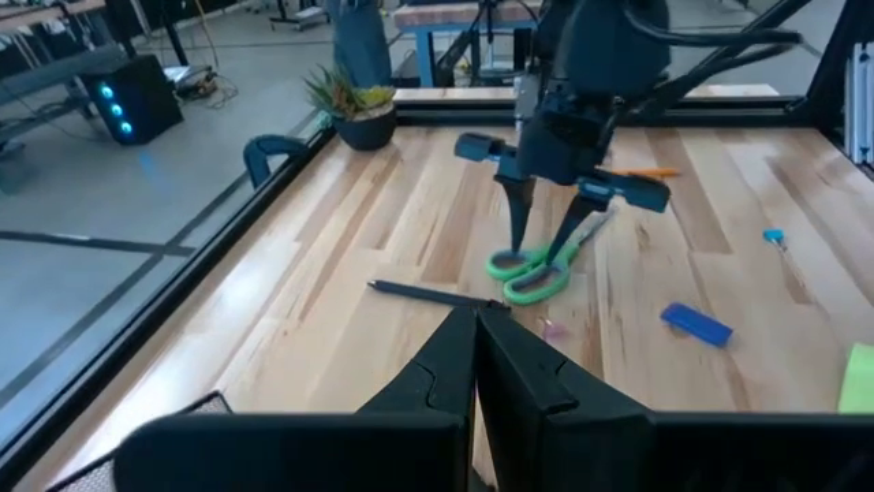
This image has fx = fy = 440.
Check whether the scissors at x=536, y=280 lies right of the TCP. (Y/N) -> Y
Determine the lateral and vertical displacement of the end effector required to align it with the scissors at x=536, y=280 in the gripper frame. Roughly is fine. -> right by 8 centimetres, then down by 12 centimetres
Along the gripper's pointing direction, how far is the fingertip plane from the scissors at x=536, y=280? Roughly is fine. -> 30 centimetres
